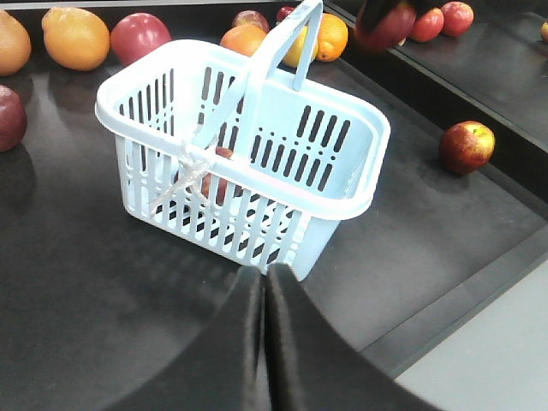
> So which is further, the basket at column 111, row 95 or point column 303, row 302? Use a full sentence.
Comparing the basket at column 111, row 95 with point column 303, row 302, the object at greater depth is the basket at column 111, row 95.
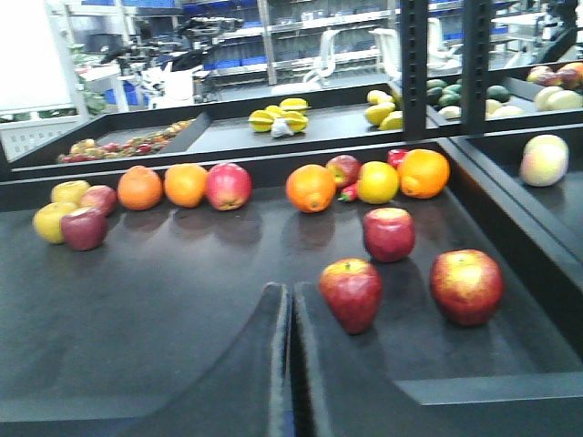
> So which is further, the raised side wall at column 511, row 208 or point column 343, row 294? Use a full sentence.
Comparing the raised side wall at column 511, row 208 with point column 343, row 294, the object at greater depth is the raised side wall at column 511, row 208.
